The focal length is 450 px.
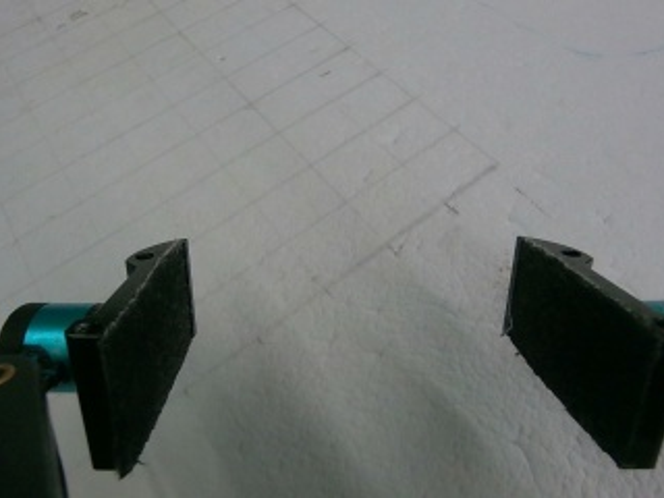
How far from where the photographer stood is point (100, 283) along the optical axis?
136 mm

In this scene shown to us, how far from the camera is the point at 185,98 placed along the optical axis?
17.4 cm

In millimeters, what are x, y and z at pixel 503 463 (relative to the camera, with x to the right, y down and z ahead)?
(40, 51, 109)

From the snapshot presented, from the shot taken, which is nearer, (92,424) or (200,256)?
(92,424)

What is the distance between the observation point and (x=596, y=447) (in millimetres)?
111

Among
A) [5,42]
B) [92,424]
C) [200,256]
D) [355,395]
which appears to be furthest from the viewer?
[5,42]

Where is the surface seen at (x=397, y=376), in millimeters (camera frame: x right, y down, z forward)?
(17, 34, 120)

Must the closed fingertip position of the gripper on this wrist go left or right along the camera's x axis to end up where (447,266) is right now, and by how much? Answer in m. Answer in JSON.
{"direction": "right", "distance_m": 0.032}

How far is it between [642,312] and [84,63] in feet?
0.70

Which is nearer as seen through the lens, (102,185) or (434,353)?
(434,353)

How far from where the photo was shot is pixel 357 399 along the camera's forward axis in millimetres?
118

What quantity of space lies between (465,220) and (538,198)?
0.080ft

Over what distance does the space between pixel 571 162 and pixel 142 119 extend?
15.4 centimetres

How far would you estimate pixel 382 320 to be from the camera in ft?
0.42

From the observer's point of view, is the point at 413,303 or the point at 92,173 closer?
the point at 413,303

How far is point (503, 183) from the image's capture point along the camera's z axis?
149mm

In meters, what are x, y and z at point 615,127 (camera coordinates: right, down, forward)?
(0.095, -0.041, 0.158)

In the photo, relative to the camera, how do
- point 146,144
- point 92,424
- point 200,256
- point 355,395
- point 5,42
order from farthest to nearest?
point 5,42 → point 146,144 → point 200,256 → point 355,395 → point 92,424

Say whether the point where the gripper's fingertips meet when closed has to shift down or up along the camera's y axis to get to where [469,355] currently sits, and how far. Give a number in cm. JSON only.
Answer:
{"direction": "down", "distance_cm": 2.2}

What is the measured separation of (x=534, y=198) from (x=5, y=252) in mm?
173

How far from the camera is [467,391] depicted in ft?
0.39

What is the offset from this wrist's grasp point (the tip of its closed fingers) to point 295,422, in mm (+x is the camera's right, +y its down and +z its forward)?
(-11, 38, 2)

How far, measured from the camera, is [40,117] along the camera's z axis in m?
0.17

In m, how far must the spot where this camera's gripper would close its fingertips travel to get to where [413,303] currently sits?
0.03

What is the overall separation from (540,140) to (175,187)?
0.13m

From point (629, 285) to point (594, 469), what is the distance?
2.03 inches

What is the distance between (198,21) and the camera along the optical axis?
0.20m
